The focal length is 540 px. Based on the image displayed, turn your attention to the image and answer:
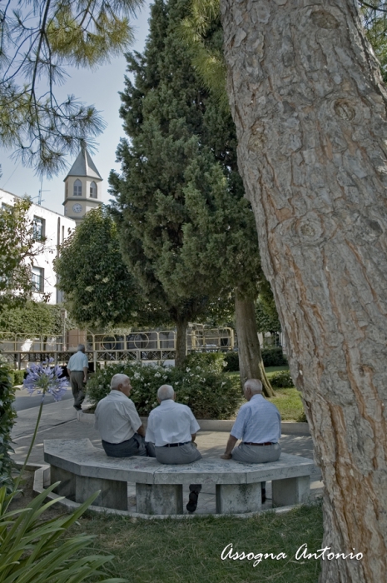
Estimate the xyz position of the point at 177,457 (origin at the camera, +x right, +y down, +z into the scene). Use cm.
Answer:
(-15, 162, 523)

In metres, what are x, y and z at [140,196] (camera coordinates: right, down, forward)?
(-1.26, -2.25, 12.63)

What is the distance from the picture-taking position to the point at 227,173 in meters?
12.3

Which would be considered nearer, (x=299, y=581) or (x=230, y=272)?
(x=299, y=581)

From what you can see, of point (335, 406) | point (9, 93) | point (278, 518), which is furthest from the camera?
point (9, 93)

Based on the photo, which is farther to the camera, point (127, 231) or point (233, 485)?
point (127, 231)

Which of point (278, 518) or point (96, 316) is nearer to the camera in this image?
point (278, 518)

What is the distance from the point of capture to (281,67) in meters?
1.95

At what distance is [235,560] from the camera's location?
3.77 meters

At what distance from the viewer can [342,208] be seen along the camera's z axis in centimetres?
176

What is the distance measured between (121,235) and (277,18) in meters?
11.5

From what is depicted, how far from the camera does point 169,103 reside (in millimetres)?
12883

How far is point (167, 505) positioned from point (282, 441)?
462 centimetres

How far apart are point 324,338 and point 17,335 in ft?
96.6

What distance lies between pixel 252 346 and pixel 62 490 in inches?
306

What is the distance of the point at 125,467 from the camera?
5004mm

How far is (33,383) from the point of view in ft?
13.1

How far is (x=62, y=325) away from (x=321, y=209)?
108ft

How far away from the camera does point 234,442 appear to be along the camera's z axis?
5.38m

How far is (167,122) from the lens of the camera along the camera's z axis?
13031 mm

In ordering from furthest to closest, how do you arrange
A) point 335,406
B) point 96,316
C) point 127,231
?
point 96,316, point 127,231, point 335,406

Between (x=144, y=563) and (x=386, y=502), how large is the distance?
8.28ft

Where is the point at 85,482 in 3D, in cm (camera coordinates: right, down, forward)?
(-106, 187, 524)
